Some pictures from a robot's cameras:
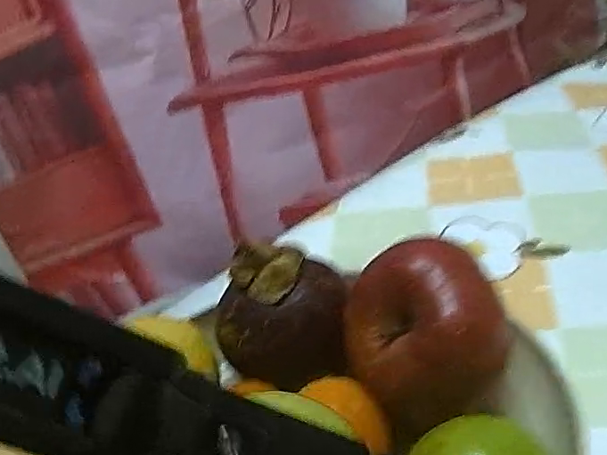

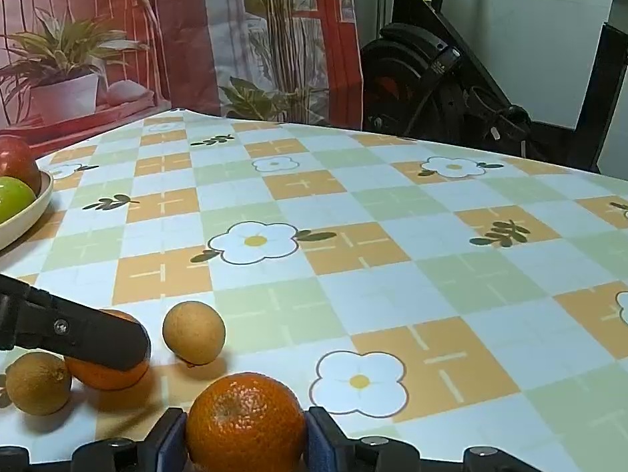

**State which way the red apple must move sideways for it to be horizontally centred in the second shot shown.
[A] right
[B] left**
A

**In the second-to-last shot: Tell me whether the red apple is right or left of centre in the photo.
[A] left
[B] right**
B

